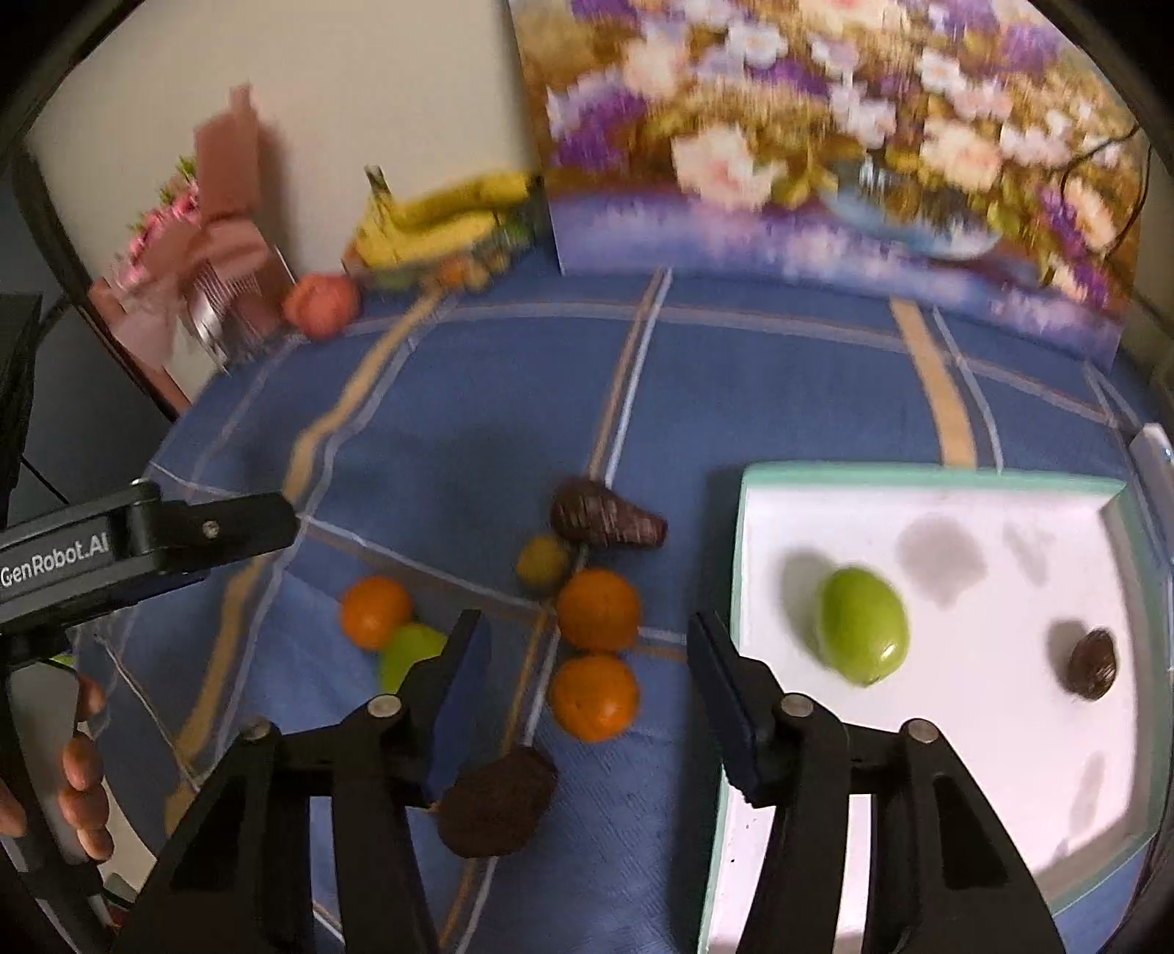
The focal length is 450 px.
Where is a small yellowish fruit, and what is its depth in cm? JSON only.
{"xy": [542, 562], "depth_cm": 19.7}
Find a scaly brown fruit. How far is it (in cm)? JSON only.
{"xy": [602, 514], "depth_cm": 19.5}
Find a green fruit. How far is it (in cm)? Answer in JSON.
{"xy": [861, 627], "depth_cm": 13.5}
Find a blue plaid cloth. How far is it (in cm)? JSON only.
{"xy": [734, 381], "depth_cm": 24.8}
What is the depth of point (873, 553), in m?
0.18
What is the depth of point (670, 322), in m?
0.29
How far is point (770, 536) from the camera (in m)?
0.20
